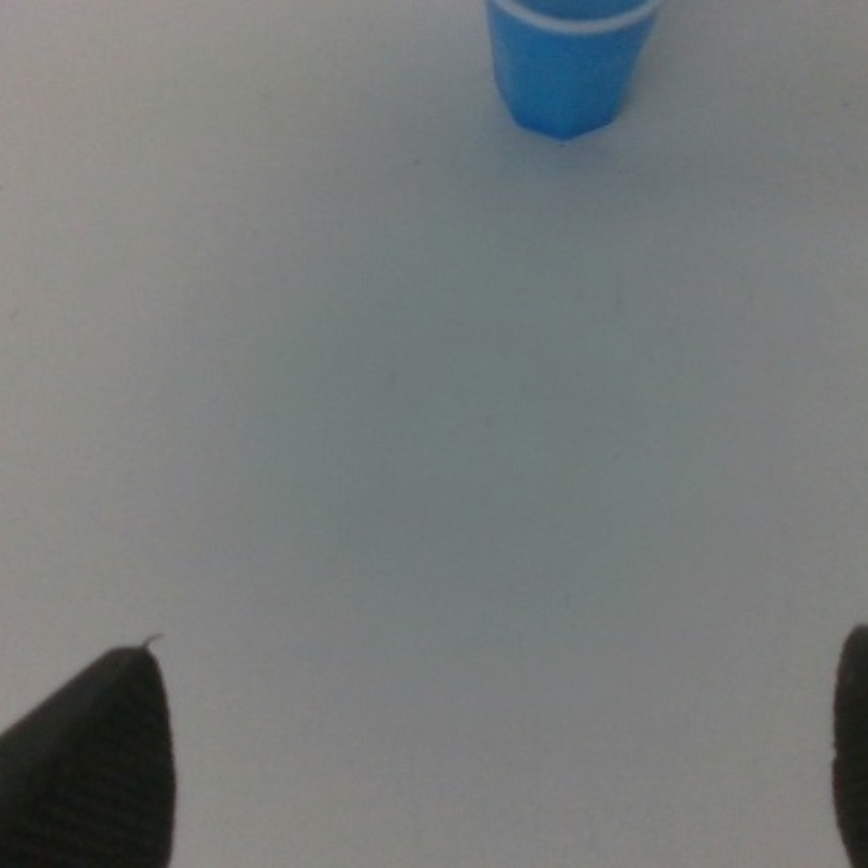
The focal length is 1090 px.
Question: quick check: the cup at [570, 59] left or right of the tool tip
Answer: Right, judging by the image.

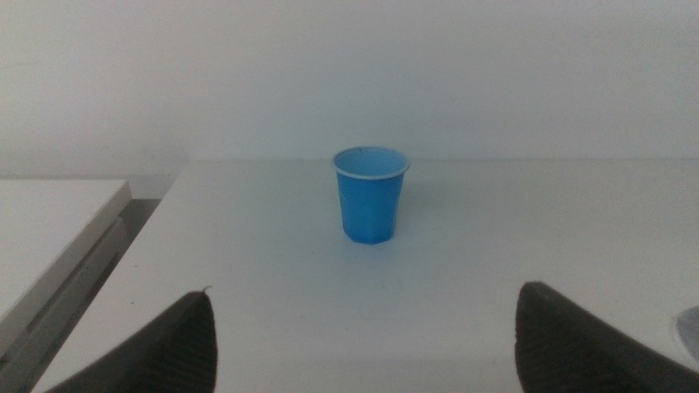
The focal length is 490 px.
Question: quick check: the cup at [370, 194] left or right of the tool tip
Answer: Right, judging by the image.

